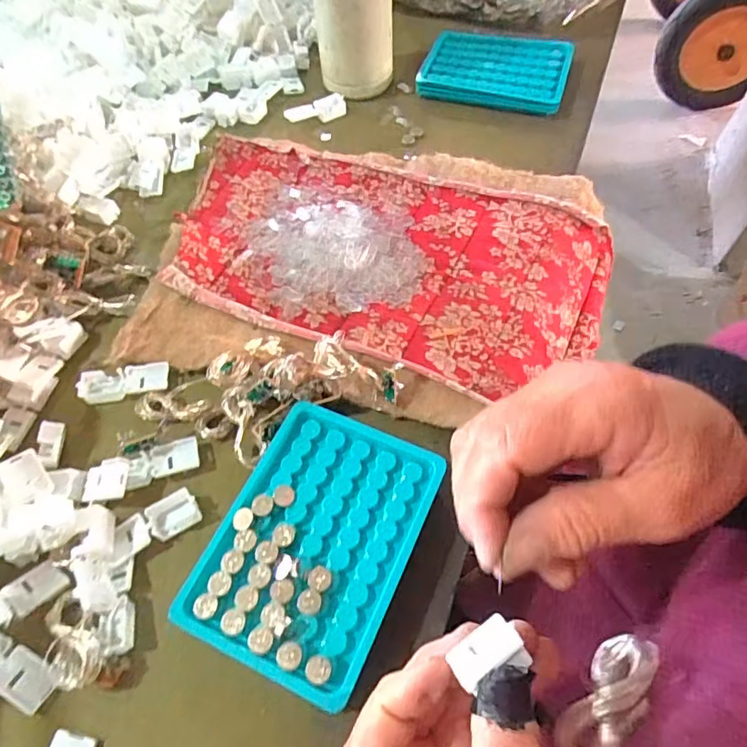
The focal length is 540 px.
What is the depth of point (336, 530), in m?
0.272
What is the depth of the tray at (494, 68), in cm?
51.2
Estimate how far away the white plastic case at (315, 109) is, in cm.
50.0
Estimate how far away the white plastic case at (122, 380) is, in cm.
34.9
